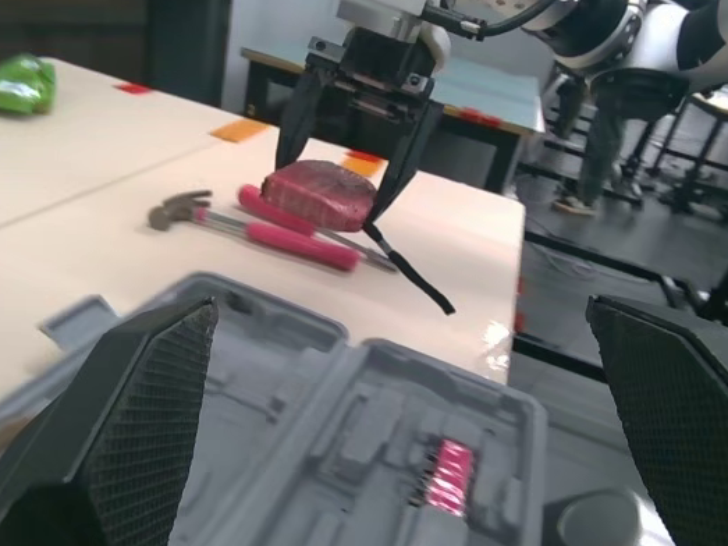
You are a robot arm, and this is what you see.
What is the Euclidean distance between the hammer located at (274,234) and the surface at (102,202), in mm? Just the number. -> 155
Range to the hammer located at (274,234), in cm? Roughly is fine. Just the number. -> 46
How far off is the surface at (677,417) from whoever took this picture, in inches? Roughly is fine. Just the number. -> 3
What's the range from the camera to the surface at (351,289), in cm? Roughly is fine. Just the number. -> 44
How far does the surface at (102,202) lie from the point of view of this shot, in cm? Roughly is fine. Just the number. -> 47
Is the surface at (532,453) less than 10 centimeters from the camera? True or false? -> false
